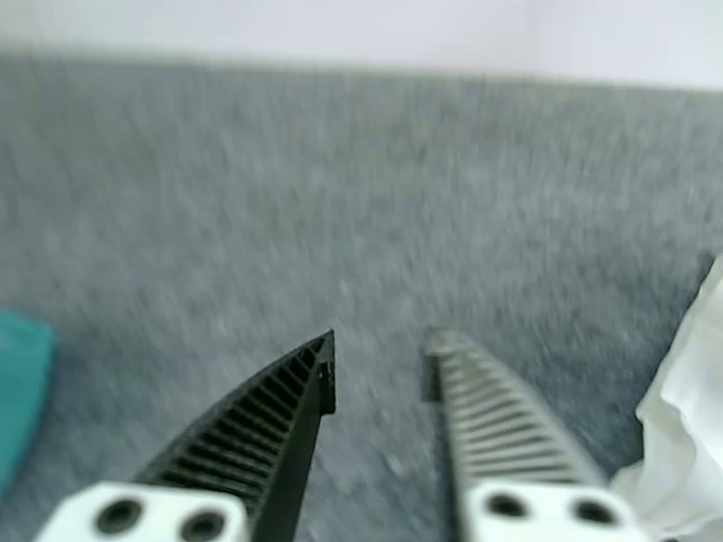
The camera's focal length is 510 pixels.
1. What depth does the camera see the surface at x=84, y=159 at, in cm?
30.0
2. I want to know how far the surface at x=301, y=46 is from the camera. Give it in cm.
36.8
3. From the viewpoint of this shot, is the surface at x=342, y=305 under 60 centimetres away? Return a boolean.
True
